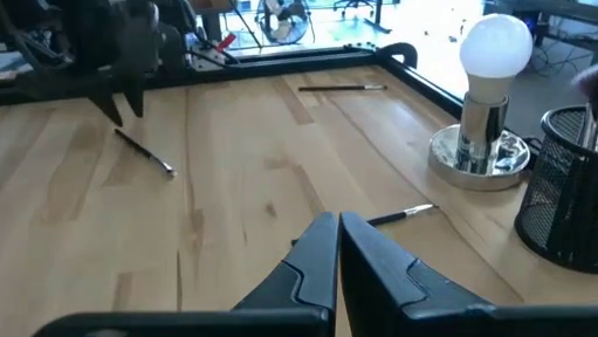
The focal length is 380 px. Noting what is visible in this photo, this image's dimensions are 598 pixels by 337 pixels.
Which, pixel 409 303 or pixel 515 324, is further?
pixel 409 303

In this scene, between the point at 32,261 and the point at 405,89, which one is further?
the point at 405,89

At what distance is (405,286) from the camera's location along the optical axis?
0.064 metres

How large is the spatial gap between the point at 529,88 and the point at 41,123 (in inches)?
122.01

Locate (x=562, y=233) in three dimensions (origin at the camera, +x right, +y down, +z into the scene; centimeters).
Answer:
(19.6, 4.8, 27.6)

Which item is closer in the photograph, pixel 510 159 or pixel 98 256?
pixel 98 256

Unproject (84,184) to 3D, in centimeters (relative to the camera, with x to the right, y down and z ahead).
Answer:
(-22.2, 1.6, 39.7)

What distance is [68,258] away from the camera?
30.9 centimetres

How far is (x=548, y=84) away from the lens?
9.276ft

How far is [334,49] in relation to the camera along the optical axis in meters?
0.736

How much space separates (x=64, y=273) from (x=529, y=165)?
17.34 inches

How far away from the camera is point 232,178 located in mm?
399

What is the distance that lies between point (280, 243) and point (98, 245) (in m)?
0.151

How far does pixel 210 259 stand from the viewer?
0.995 feet

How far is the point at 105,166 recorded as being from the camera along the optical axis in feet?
1.396

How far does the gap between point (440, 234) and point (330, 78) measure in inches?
15.47

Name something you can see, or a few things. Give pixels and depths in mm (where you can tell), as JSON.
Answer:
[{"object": "black mesh cup", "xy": [590, 198]}, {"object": "white ball", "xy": [496, 46], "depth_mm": 315}]

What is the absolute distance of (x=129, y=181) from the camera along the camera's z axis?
39.7cm
